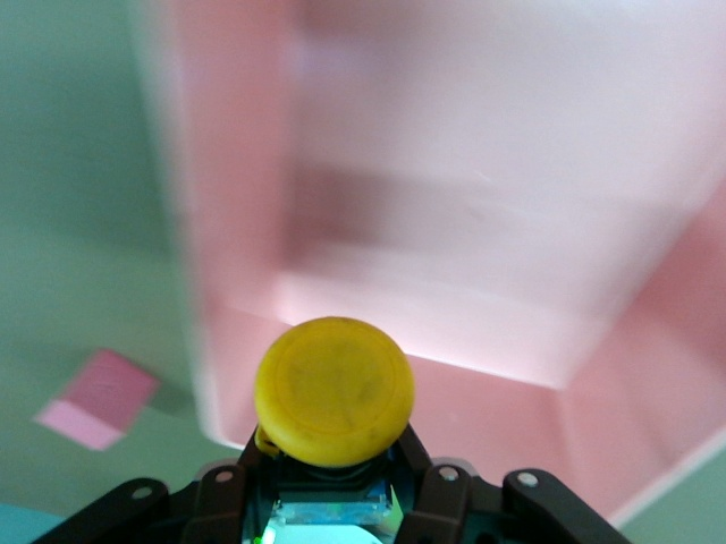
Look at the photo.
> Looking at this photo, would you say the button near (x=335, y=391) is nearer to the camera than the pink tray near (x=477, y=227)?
Yes.
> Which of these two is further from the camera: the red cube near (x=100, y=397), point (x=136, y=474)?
Point (x=136, y=474).
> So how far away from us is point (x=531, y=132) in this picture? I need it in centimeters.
About 22.2 cm.
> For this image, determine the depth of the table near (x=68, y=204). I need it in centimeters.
About 31.1 cm.
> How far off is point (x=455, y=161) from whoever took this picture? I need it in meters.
About 0.240 m.
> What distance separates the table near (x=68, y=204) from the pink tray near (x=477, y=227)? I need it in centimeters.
About 28.4 cm.
